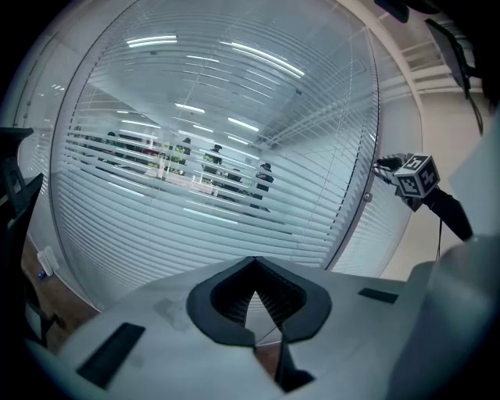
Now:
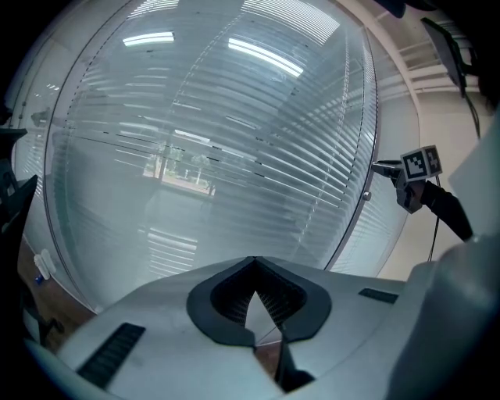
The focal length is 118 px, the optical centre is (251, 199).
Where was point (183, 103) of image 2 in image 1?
[186, 104]
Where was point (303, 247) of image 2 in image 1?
[304, 247]
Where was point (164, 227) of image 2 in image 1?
[166, 225]
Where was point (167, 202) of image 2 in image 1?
[170, 201]
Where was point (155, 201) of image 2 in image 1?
[158, 199]
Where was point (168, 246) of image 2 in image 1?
[170, 243]
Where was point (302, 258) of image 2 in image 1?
[300, 258]
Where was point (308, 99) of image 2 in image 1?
[311, 101]
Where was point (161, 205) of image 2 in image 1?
[164, 203]
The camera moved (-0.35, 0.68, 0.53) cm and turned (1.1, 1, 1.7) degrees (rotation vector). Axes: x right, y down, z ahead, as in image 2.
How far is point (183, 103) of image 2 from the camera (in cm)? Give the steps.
In image 1: (186, 104)
Lens distortion: too large to triangulate
Depth by eye ≈ 16.3 cm
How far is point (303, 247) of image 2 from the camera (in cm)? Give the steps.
In image 1: (304, 247)
Lens distortion: small
Without the rotation = (304, 247) rotated by (-1.1, -1, -1.7) degrees = (303, 248)
Disparity in y = 248 − 247 = 1 px, too small to triangulate
Depth by eye ≈ 30.4 cm
